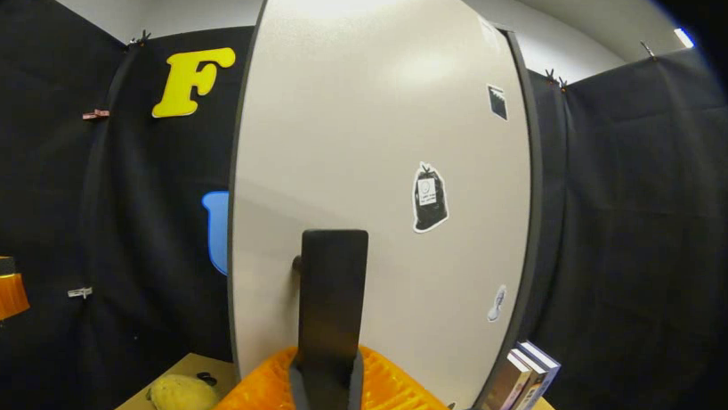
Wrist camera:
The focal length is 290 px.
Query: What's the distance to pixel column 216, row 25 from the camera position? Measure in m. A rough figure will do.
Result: 0.78
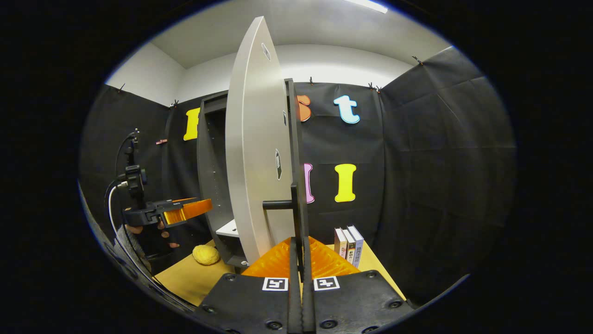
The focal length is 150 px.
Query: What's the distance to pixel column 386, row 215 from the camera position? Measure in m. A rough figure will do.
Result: 0.90
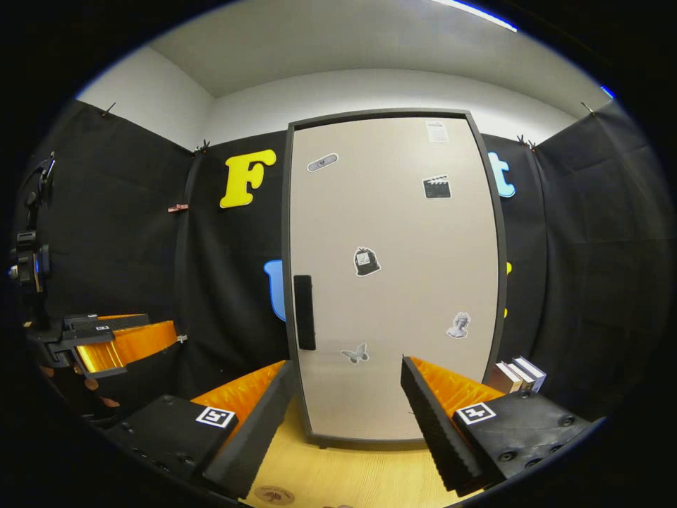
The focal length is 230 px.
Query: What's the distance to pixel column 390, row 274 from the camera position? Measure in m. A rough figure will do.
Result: 0.31
